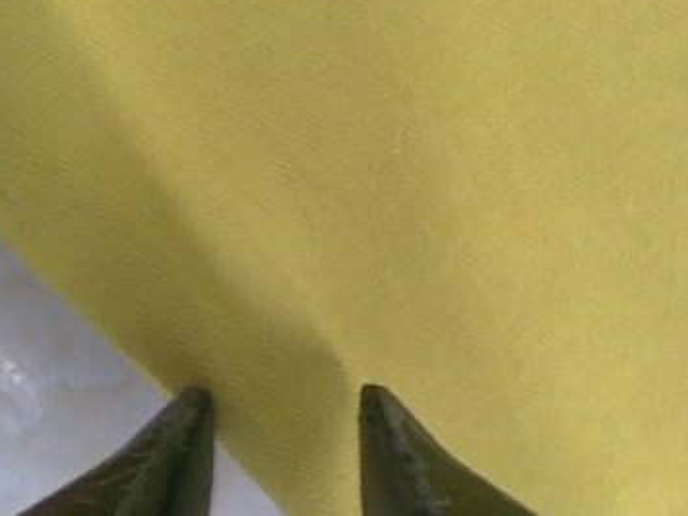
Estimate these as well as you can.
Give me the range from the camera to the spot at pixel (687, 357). 16.0 centimeters.
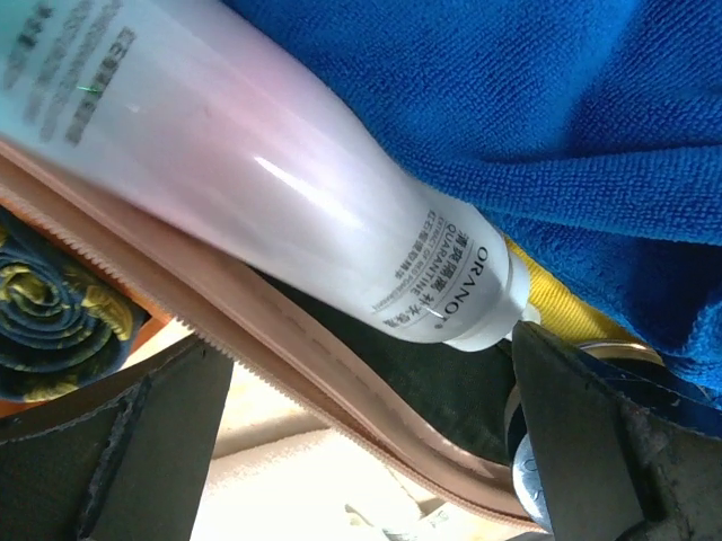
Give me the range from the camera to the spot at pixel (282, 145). 9.7 centimeters.
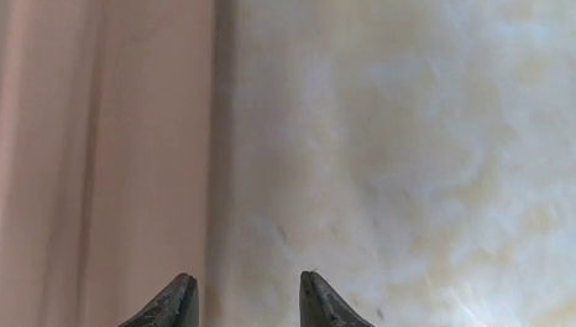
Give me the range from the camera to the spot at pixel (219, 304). 26.3 centimeters.
